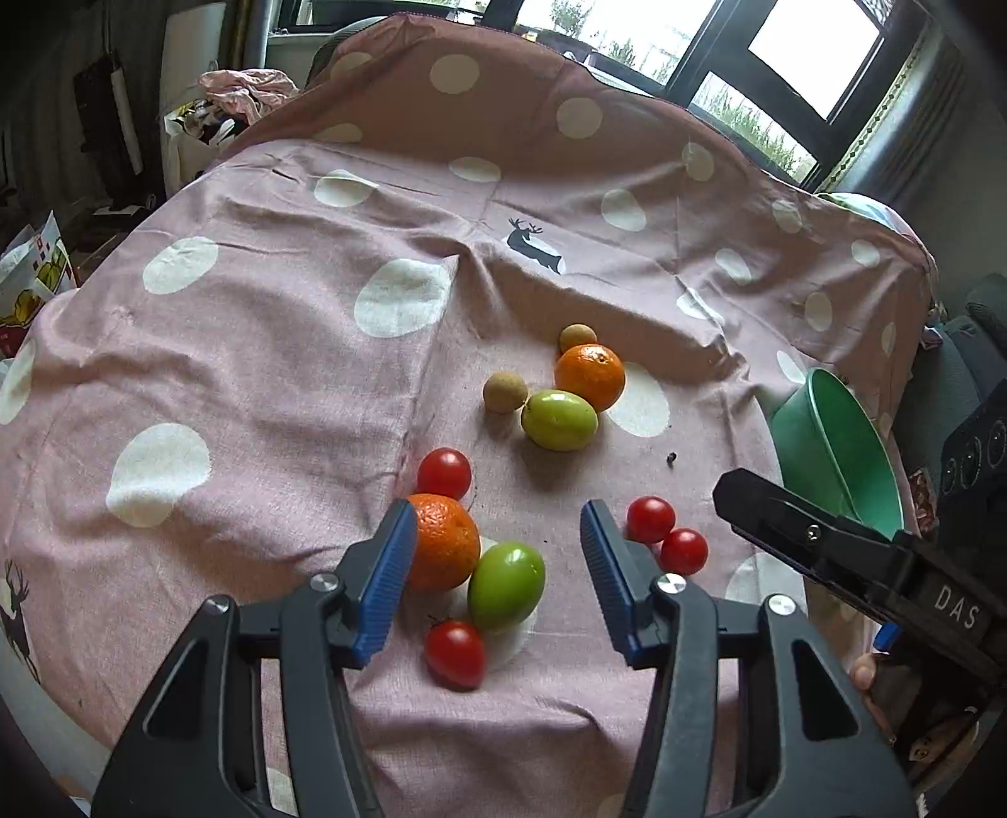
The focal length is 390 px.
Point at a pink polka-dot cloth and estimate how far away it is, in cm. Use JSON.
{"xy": [264, 351], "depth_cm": 20.0}
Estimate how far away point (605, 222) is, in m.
0.421
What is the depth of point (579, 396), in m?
0.234
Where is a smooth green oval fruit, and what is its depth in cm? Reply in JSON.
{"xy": [506, 586], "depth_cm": 14.8}
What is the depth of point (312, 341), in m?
0.207
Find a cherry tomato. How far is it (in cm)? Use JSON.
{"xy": [443, 474], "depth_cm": 17.5}
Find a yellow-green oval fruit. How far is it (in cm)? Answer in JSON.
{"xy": [557, 420], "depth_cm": 21.0}
